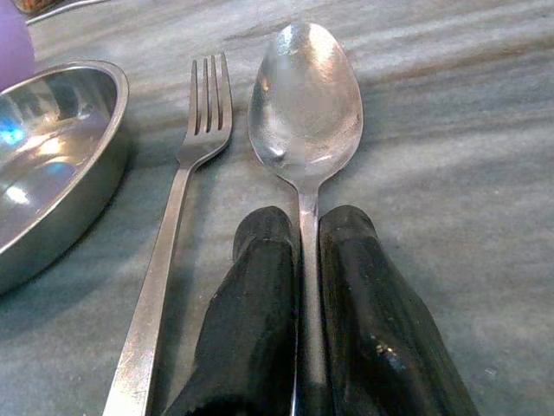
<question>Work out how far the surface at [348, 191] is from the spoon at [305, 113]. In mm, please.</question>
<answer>36 millimeters</answer>
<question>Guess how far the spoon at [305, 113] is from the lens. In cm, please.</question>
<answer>12.5 centimeters</answer>
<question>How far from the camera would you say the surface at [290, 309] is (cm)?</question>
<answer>6.4 centimeters</answer>
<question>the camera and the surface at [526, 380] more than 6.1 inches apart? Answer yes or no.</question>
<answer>no</answer>
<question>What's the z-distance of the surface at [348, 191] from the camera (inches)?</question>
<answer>4.2 inches</answer>
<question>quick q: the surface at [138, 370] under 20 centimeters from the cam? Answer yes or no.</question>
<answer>yes</answer>
